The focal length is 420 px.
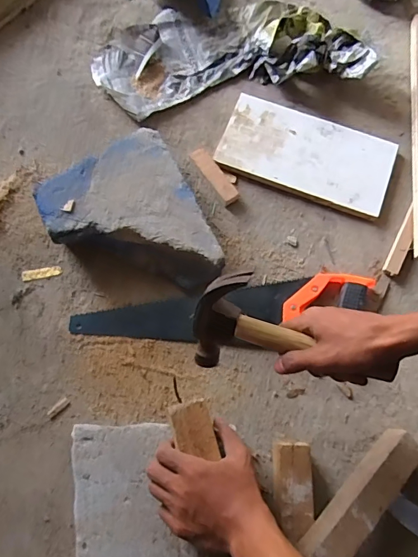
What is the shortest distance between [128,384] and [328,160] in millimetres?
465

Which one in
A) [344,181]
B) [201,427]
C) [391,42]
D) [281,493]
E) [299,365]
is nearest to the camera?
[299,365]

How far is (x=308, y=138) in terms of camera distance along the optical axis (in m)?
0.70

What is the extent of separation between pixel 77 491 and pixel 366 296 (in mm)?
475

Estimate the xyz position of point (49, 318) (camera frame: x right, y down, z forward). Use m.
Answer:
(-0.232, 0.059, 0.614)

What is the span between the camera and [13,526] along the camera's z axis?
0.53 metres

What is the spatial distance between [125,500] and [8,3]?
811mm

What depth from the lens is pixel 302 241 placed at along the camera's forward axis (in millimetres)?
666

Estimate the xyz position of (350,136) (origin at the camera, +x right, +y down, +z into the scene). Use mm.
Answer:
(229, -229, 704)

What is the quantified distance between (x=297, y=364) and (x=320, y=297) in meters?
0.24

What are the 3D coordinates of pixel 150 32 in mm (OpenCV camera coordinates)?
(-99, -411, 737)

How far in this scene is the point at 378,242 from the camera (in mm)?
672

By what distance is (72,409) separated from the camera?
0.58m

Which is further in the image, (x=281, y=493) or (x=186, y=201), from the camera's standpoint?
(x=186, y=201)

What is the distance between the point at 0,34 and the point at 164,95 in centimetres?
30.4

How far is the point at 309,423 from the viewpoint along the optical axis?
58.2cm

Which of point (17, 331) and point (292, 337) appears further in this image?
point (17, 331)

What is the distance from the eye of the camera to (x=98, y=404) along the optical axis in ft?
1.91

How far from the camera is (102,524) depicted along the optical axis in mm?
471

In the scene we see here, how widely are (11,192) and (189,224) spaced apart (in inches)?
11.72

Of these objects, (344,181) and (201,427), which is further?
(344,181)

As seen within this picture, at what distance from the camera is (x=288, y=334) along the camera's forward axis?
0.44m

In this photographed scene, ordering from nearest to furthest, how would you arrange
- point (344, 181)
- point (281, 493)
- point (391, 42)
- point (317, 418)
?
1. point (281, 493)
2. point (317, 418)
3. point (344, 181)
4. point (391, 42)
